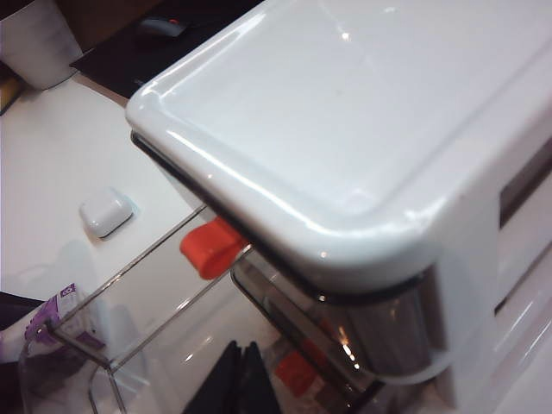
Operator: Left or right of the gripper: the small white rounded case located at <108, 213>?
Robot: left
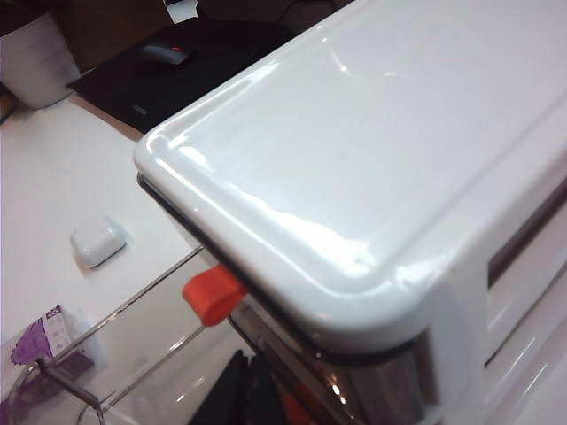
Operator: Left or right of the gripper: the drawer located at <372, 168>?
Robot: right
